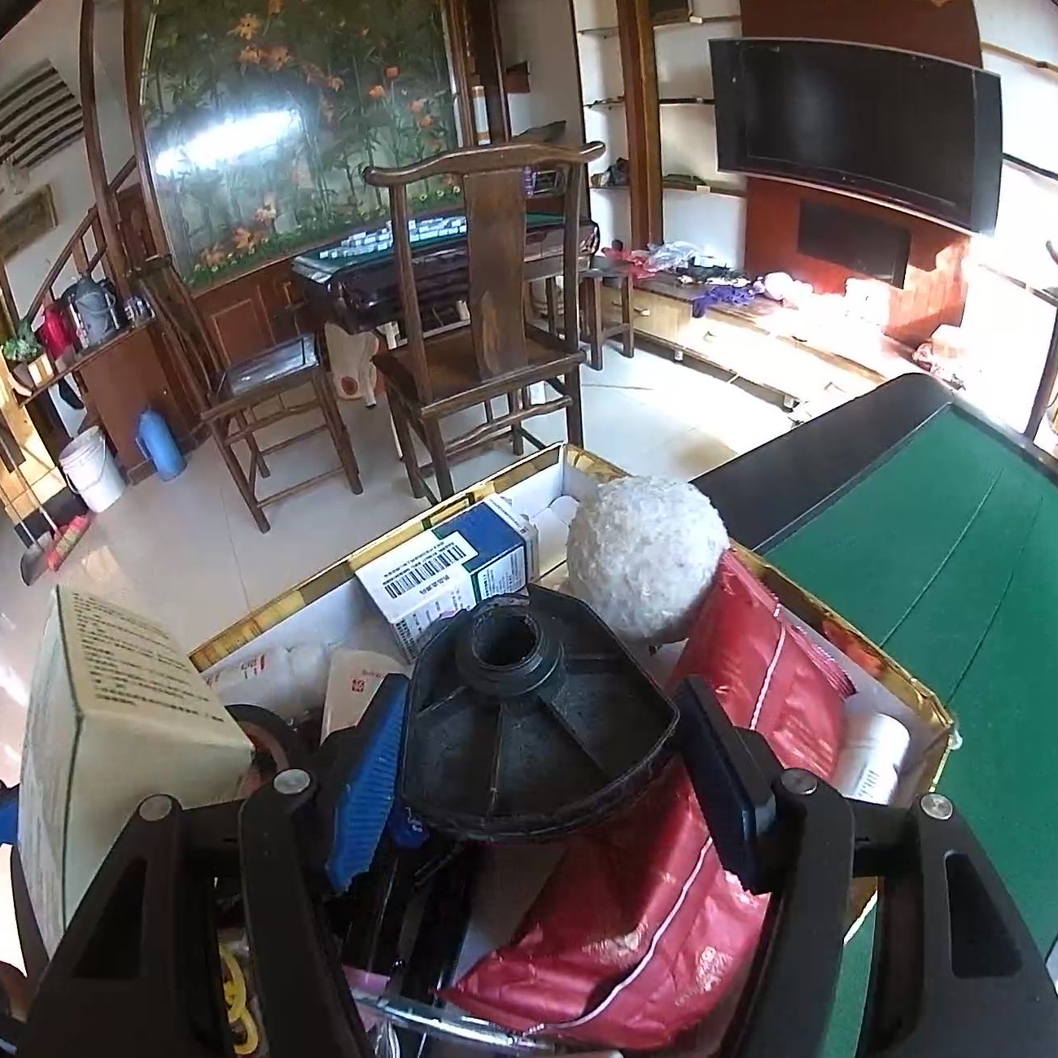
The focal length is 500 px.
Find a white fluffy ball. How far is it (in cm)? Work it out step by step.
Pixel: (645, 562)
Edges: (572, 520), (709, 588)
Apparent size = √((709 - 572)² + (588 - 520)²) = 153 px
Real size ≈ 5.5 cm
Distance = focal length · real size / apparent size = 500 · 5.5 / 153 = 18.0 cm
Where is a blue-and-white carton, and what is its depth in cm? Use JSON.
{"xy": [454, 570], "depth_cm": 20.3}
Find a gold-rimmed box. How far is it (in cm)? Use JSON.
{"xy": [918, 709], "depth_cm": 14.9}
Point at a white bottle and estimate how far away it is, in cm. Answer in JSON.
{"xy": [873, 758], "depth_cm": 14.0}
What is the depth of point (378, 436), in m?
1.874
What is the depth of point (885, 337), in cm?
156.5
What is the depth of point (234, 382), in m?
1.385
